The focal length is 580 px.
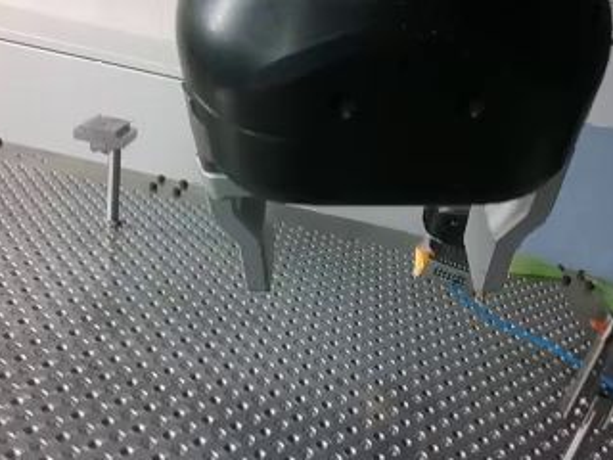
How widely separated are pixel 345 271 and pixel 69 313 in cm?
28.2

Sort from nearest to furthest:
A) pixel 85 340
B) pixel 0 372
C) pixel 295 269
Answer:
pixel 0 372 < pixel 85 340 < pixel 295 269

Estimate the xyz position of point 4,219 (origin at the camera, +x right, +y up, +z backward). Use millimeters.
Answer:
(-299, 10, -593)

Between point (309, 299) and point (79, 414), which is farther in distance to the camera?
point (309, 299)

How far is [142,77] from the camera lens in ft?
3.96

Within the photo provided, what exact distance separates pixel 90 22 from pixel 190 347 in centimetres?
96.2

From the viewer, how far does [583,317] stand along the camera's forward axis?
2.101ft

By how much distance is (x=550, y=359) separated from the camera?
1.797 feet

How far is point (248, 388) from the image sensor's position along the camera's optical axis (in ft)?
1.44

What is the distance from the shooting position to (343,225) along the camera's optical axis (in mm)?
745

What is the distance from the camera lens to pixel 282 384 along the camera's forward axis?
0.45 metres

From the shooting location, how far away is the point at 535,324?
60.2 cm

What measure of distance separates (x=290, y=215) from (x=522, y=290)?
29.5cm

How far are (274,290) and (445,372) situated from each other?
0.18 m

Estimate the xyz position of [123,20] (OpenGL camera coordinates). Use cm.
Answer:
(-36.7, 42.2, -120.6)

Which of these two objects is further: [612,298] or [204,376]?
[612,298]

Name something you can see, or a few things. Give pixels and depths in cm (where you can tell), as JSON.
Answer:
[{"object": "clip-topped post", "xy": [113, 173], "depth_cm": 60.0}, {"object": "cable", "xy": [531, 336]}, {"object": "connector", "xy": [443, 261], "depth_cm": 49.0}]

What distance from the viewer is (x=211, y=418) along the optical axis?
0.40 meters
